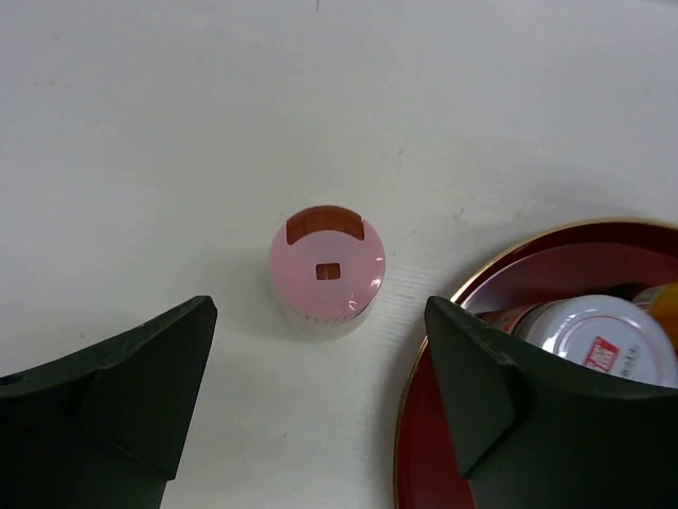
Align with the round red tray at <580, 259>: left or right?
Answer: right
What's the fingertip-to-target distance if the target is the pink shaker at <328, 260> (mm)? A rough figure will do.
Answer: 22 millimetres
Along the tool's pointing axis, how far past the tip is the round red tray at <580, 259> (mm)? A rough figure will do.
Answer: 92 millimetres
